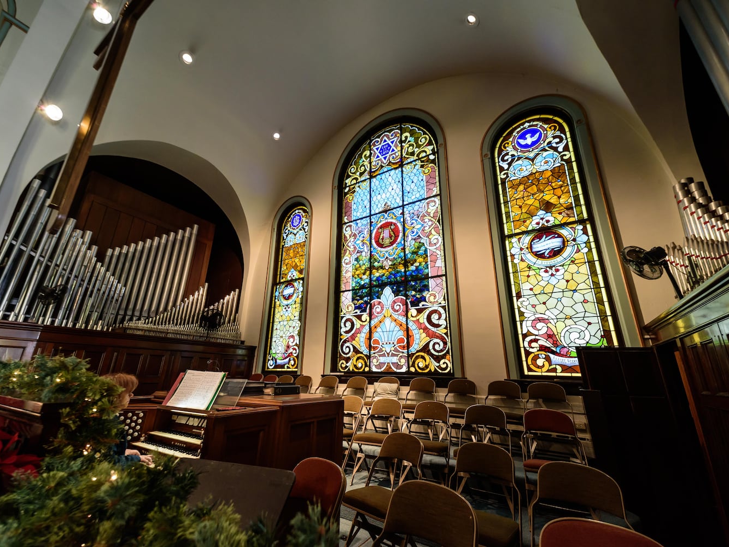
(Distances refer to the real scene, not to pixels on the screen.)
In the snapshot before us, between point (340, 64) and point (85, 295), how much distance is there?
5609 millimetres

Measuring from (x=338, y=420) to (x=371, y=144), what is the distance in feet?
18.1

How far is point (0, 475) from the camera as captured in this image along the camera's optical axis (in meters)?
0.70

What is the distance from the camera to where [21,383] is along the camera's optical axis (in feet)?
3.97

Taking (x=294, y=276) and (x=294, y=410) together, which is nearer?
(x=294, y=410)

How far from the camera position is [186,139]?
18.3 feet

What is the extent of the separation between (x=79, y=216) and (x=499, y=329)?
7103mm

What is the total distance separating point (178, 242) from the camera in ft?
20.6

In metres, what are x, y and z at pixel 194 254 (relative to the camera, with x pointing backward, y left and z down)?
(-6.83, 3.73, -0.42)

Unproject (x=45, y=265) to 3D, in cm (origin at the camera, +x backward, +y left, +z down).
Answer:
(-406, 419, -11)

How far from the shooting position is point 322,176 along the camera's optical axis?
6.93 meters

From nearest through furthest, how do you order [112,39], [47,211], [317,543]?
1. [317,543]
2. [112,39]
3. [47,211]

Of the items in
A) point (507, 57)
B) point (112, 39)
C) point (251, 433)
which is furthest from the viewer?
point (507, 57)

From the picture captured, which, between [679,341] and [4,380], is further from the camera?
[679,341]

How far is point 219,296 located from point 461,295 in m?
5.93

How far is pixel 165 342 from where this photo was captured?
15.8ft

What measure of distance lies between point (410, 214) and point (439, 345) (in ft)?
7.64

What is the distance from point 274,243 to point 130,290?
113 inches

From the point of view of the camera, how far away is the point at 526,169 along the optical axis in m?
4.78

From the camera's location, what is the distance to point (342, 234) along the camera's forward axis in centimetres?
625

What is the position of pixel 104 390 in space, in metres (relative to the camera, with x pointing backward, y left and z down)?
(-1.06, 0.89, 0.40)

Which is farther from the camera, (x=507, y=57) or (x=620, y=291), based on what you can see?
(x=507, y=57)

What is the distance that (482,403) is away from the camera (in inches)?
158
